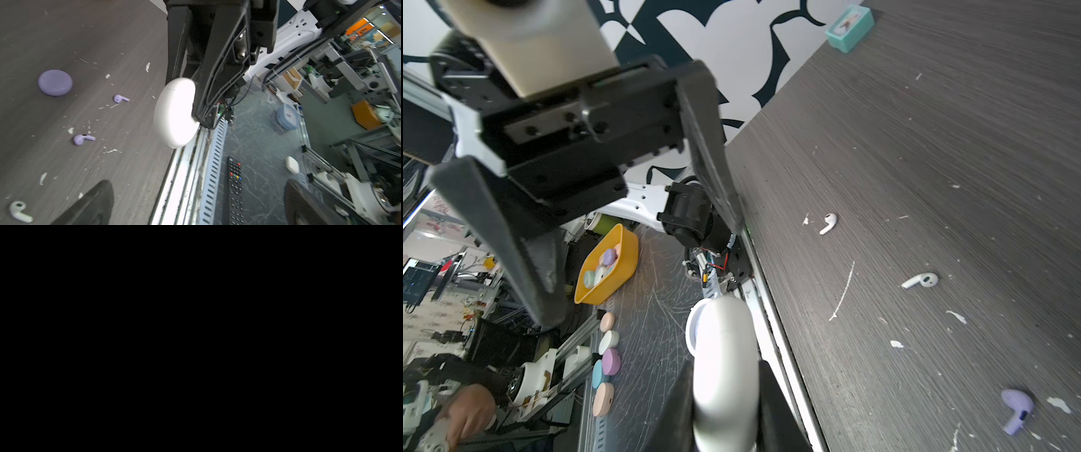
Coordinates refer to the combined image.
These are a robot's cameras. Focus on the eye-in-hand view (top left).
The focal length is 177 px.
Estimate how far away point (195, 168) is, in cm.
41.1
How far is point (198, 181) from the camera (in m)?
0.397
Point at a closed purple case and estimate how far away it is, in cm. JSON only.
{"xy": [55, 82], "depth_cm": 31.8}
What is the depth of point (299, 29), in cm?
39.8
